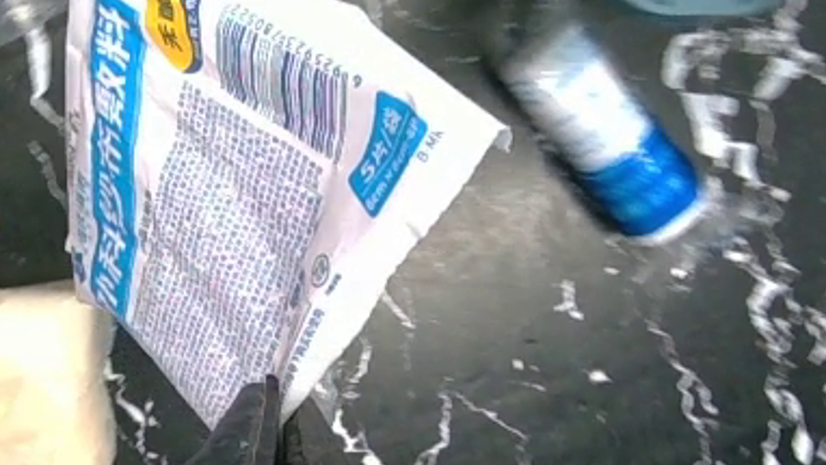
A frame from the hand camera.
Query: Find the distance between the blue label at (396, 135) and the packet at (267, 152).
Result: It's about 2.9 centimetres.
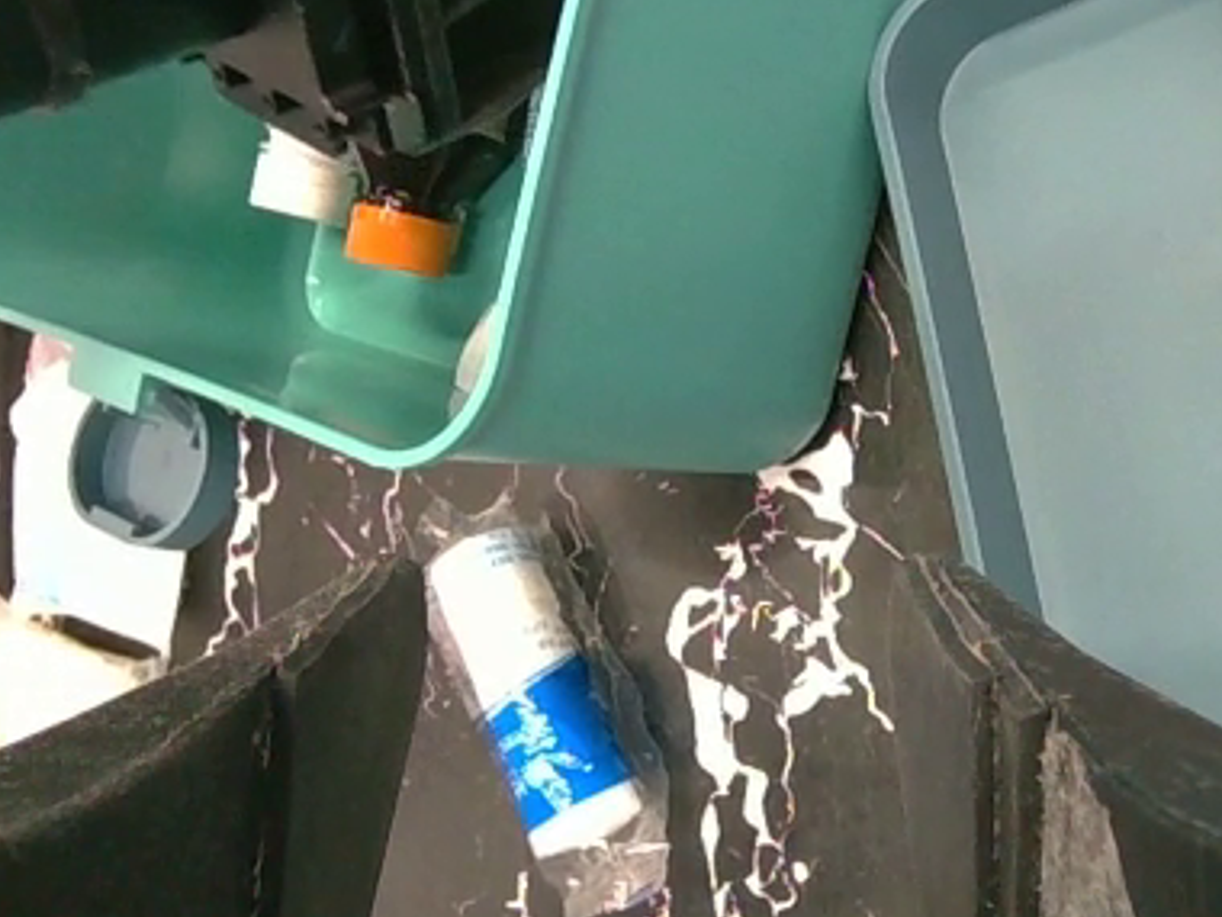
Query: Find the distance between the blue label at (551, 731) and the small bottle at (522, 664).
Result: It's about 1.8 centimetres.
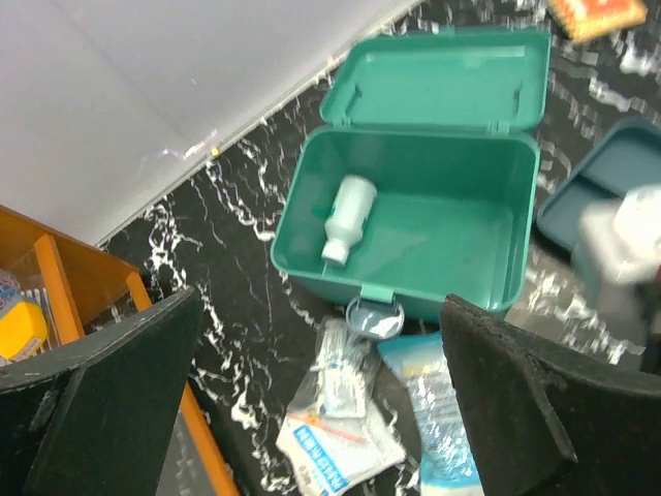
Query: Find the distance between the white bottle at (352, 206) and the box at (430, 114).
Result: It's about 12.7 centimetres.
